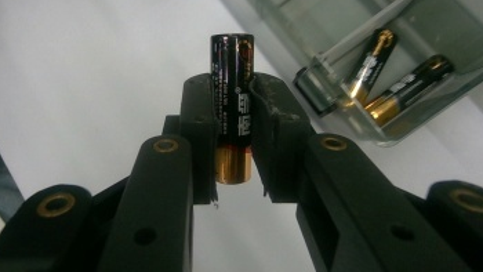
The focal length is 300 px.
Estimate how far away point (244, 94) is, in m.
0.086
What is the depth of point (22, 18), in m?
0.223
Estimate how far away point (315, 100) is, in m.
0.156
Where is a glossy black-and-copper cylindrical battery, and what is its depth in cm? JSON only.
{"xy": [232, 46], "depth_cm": 8.3}
